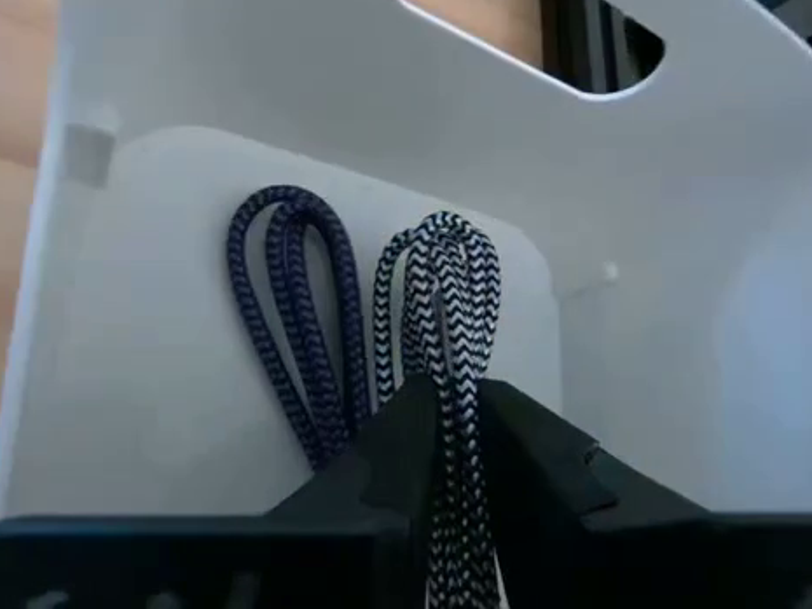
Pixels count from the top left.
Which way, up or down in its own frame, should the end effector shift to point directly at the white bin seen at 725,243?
It's up.
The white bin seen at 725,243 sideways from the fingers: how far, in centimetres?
Something like 6.1cm to the right.
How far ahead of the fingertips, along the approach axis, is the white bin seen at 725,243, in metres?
Roughly 0.028m ahead of the tips.
